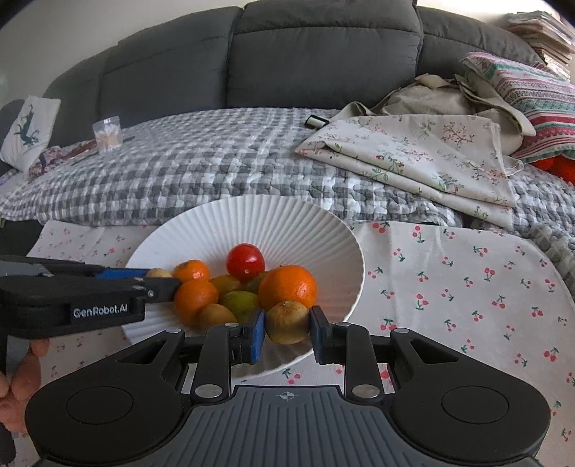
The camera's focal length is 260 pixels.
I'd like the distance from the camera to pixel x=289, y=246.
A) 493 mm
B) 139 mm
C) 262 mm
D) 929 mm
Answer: C
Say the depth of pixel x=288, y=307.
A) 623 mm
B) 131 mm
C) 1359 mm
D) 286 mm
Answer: B
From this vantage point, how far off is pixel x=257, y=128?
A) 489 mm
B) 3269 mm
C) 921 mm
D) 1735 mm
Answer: A
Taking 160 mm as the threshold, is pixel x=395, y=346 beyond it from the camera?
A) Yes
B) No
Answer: B
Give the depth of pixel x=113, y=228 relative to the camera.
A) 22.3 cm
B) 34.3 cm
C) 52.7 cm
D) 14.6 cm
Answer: B
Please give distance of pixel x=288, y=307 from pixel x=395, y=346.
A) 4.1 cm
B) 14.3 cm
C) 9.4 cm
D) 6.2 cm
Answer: D
